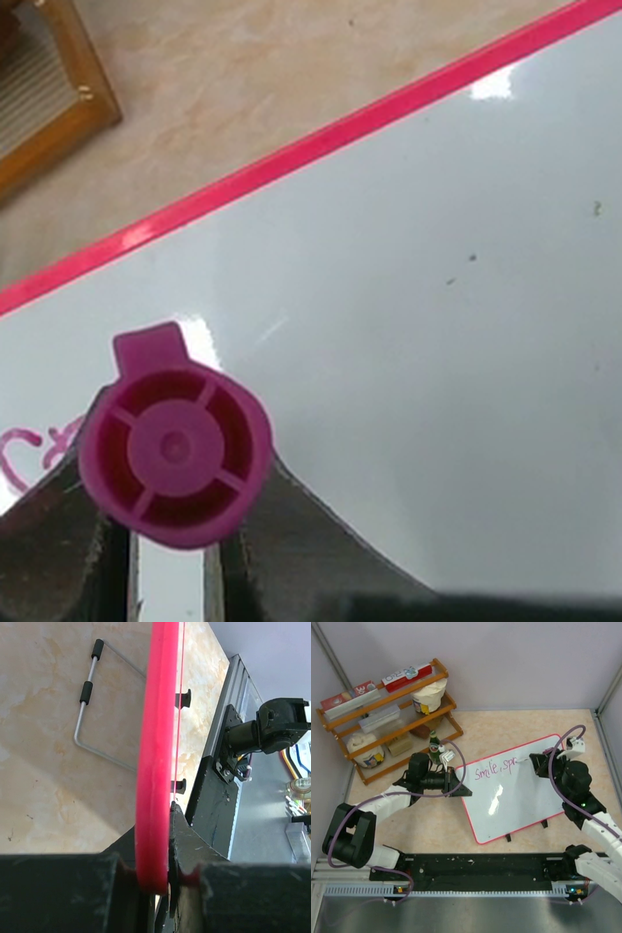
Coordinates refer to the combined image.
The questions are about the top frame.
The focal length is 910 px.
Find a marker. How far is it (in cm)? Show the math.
Location: (174, 454)
Endpoints: (143, 535), (207, 366)
Apparent size = sqrt((207 - 143)**2 + (535 - 366)**2) = 181 px
Actual size ~ 1.7 cm
Depth = focal length * actual size / apparent size = 910 * 1.7 / 181 = 8.5 cm
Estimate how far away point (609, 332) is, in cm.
18.9
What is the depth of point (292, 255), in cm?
20.6
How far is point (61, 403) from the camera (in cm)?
23.0
